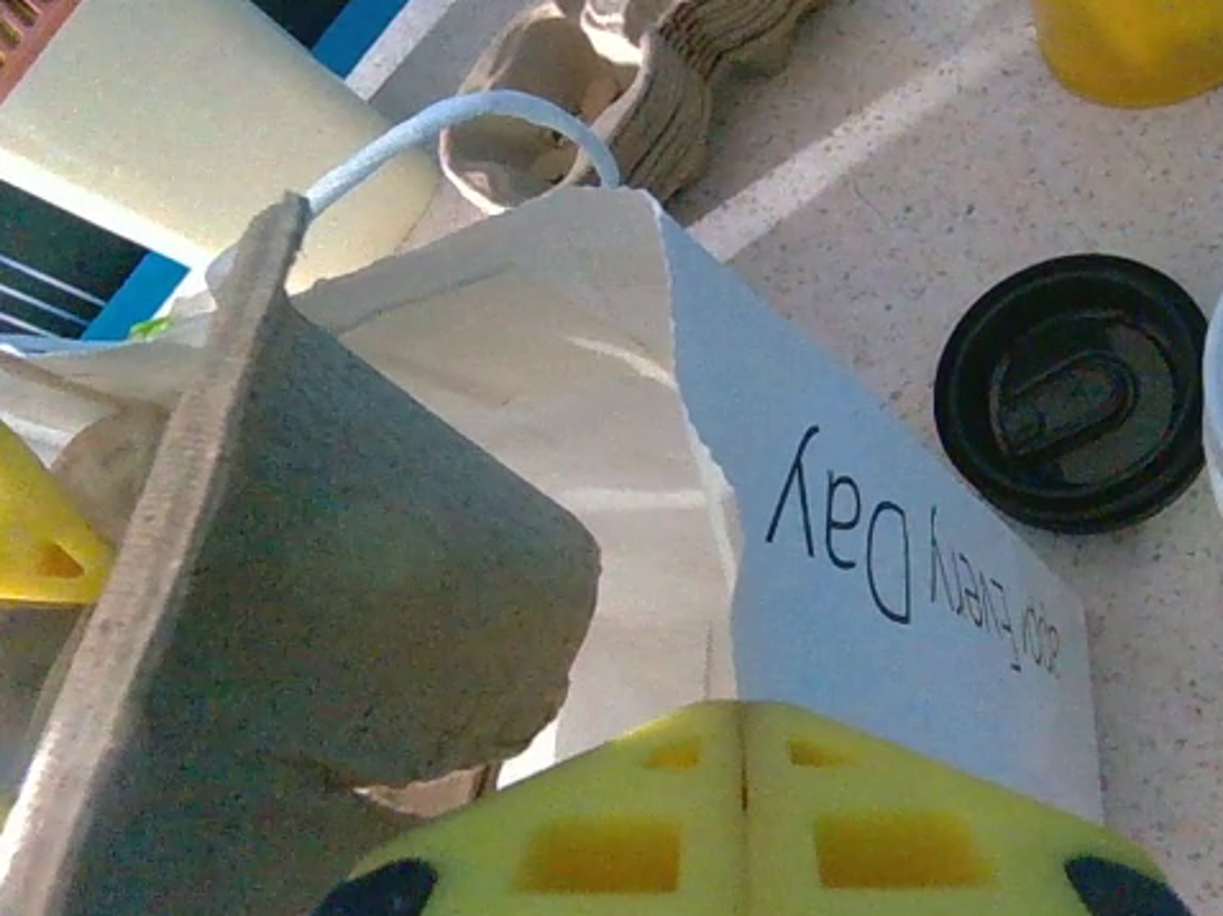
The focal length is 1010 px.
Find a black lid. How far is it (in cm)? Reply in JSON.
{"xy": [1070, 377], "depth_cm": 33.9}
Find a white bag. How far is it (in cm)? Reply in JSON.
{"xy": [796, 556], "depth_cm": 11.5}
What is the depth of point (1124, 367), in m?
0.33
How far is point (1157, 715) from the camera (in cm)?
31.4
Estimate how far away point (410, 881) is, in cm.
6.1
